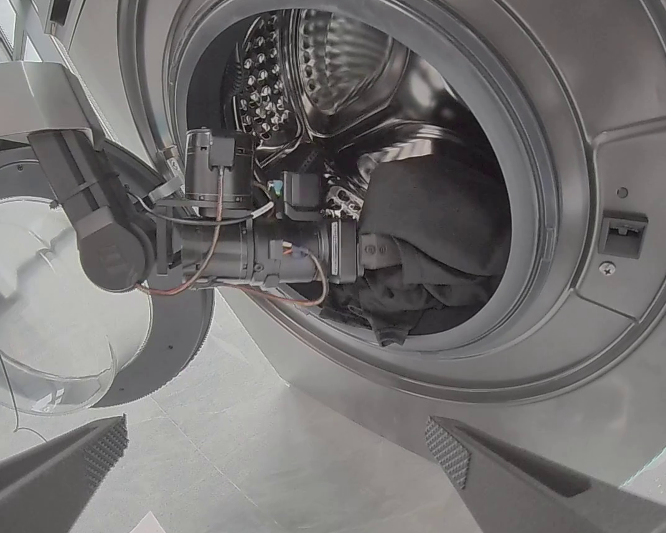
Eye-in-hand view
Question: Can you measure point (335,438) to point (363,421) (cm)? Answer in JSON.
Answer: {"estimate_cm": 7.6}

Question: From where this photo was taken, how far away is point (335,438) (cm)? Answer in JSON.
Answer: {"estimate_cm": 56.5}

Question: Compute the depth difference, point (119,243) minus point (520,80). Measure in cm. Answer in JSON.
Answer: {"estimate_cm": 7.2}

Question: How do point (295,497) and point (475,382) compare, which is closer to the camera? Answer in JSON.
Answer: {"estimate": "point (475,382)"}

Question: Are the camera and point (363,421) separated by more than 22 cm? Answer in JSON.
Answer: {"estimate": true}

Question: Point (386,12) — depth (cm)? Answer in JSON.
Answer: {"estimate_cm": 11.7}

